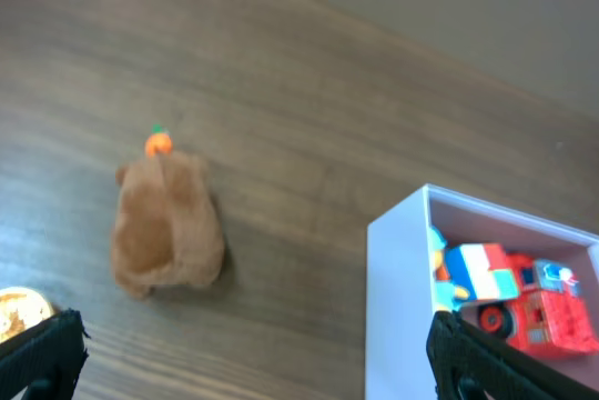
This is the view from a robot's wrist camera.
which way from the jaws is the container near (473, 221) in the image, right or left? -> Right
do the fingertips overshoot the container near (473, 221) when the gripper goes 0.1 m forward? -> No
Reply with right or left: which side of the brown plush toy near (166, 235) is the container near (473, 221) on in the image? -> Right
